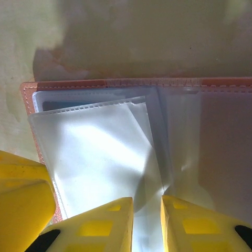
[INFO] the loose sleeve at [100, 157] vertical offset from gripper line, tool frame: Up by 1.4 cm
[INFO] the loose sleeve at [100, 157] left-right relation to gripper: Left
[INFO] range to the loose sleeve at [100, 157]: 10.3 cm
